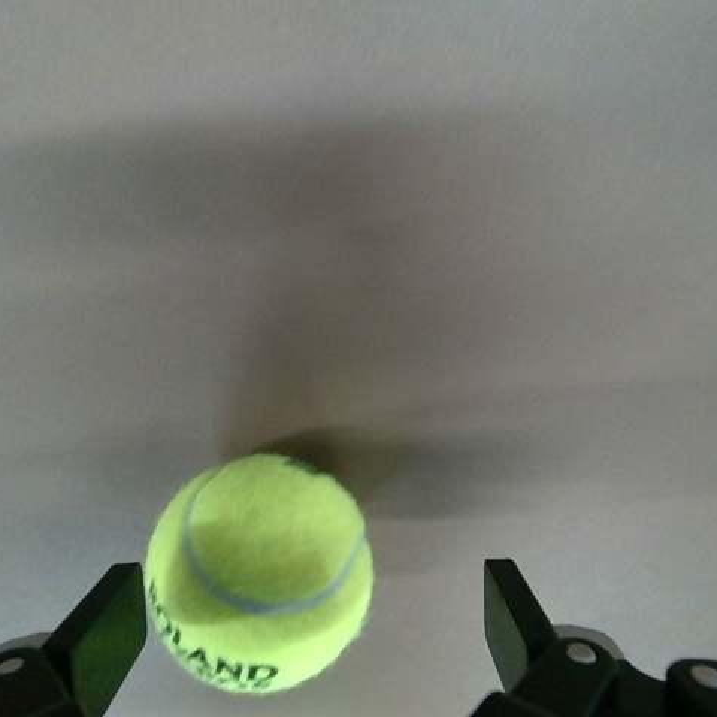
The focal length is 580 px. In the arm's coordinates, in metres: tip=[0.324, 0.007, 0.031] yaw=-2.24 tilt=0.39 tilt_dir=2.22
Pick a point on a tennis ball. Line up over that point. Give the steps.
Tennis ball: pixel (257, 571)
Spot straight below the gripper: (315, 571)
Offset right in the picture: about -0.012 m
Offset up in the picture: about 0.012 m
Picture right, in the arm's axes = (cos(yaw), sin(yaw)) = (cos(-2.24), sin(-2.24)) = (-0.620, -0.784)
Picture up, in the arm's axes = (-sin(yaw), cos(yaw)) = (0.784, -0.620)
Move = offset right * picture right + offset up * picture up = -0.012 * (-0.620, -0.784) + 0.012 * (0.784, -0.620) = (0.017, 0.002) m
Target = tip + move = (0.324, 0.007) + (0.017, 0.002) = (0.341, 0.009) m
Length of the move = sqrt(0.017^2 + 0.002^2) = 0.017 m
Already lined up (within 0.02 m)? 0.017 < 0.02, so yes
